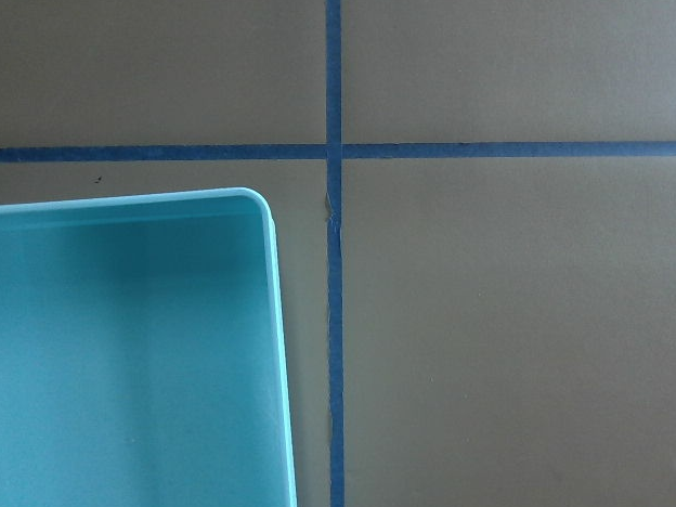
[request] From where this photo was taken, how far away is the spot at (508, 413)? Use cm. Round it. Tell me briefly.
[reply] The camera is 36 centimetres from the spot at (508, 413).
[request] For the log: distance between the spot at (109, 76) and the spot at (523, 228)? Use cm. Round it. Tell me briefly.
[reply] Looks like 30 centimetres.
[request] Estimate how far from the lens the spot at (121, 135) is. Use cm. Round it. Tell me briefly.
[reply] Approximately 34 centimetres.
